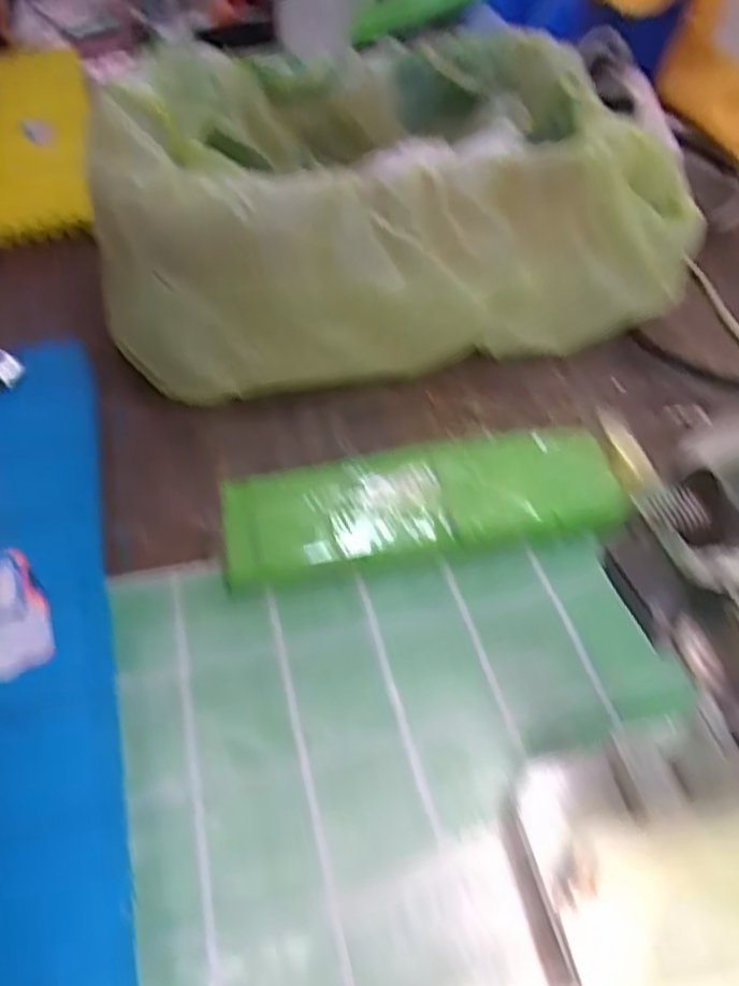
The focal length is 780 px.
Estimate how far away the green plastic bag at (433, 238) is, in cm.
42.0
